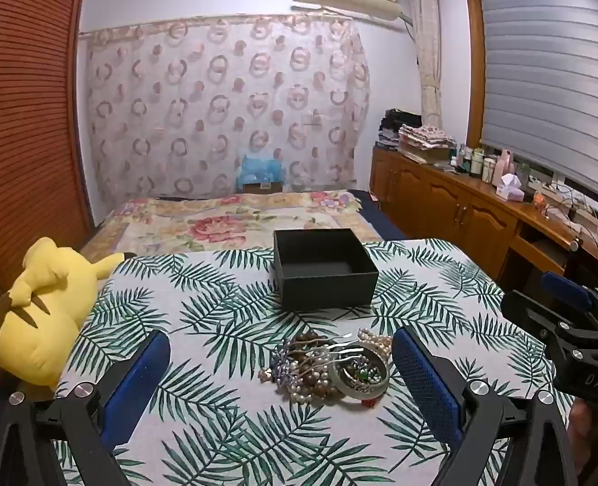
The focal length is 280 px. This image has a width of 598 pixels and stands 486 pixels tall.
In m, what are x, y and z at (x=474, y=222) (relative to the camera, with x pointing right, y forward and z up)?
(0.968, 1.302, 0.121)

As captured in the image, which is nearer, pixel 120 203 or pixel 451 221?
pixel 451 221

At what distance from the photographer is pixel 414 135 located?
5.677 ft

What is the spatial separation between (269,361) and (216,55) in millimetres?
2170

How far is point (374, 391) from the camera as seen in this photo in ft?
0.79

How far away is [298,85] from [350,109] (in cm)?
46.5

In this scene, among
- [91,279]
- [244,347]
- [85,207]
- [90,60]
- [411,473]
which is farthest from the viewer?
[90,60]

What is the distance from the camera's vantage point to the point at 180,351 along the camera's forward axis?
28.4 cm

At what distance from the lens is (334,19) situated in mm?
1708

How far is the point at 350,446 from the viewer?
0.656ft

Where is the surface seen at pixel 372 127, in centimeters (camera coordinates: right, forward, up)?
(65.4, 223.0, 101.0)

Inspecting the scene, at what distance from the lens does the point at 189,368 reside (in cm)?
26.5

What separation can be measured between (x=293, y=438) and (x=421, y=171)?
6.116 feet

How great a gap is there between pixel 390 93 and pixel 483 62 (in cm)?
92.6

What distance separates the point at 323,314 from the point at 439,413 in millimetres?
297

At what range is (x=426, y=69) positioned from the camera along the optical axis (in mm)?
1759

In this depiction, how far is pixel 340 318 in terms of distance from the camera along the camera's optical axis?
1.156 ft

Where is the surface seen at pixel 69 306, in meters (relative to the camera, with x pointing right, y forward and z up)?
(-0.557, 0.488, -0.150)

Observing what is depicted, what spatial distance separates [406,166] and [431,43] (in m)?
1.14

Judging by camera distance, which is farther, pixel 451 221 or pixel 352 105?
pixel 352 105

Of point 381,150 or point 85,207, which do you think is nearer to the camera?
point 85,207

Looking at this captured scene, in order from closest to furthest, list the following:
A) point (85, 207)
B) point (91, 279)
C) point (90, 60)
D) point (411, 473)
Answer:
point (411, 473)
point (91, 279)
point (85, 207)
point (90, 60)

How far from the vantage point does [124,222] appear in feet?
3.76
